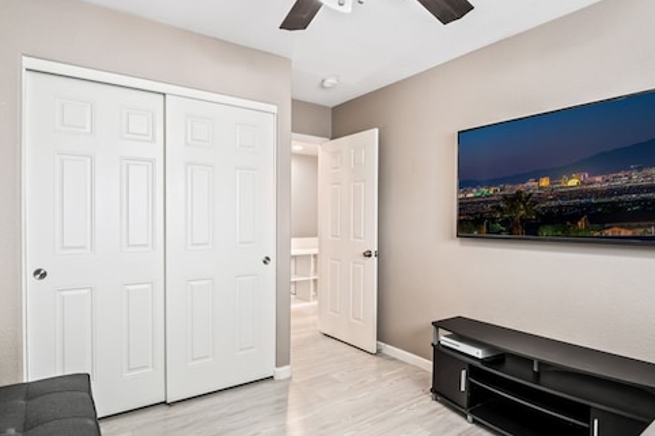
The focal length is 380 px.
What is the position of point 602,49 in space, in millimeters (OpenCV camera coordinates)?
(1563, -962, 2348)

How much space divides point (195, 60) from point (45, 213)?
4.58 ft

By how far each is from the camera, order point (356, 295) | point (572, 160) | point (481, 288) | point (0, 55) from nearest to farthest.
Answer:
point (0, 55) → point (572, 160) → point (481, 288) → point (356, 295)

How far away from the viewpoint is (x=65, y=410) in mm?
1561

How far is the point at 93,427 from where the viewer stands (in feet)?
4.91

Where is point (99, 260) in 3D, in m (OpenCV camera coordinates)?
(-1.42, 0.26, 2.29)

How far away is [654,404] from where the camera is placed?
189cm

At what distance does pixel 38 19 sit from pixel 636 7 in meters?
3.29

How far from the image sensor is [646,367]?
2.04 meters

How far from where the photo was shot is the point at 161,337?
2520mm

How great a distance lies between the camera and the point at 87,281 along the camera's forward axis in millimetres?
2248

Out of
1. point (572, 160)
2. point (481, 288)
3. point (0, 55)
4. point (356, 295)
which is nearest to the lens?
point (0, 55)

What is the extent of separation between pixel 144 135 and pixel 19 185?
2.50 feet

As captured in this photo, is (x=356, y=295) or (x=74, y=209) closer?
(x=74, y=209)

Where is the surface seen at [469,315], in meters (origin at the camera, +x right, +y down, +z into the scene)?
(1.06, 0.74, 2.97)

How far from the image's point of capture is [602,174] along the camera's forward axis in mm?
2296

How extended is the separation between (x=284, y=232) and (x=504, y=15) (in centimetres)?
209

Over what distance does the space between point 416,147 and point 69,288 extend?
282 cm

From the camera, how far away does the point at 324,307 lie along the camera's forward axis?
4.23 meters

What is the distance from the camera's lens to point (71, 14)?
2192 millimetres

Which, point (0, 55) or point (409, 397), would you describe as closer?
point (0, 55)

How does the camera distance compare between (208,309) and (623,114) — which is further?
(208,309)

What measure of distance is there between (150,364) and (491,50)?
10.6ft
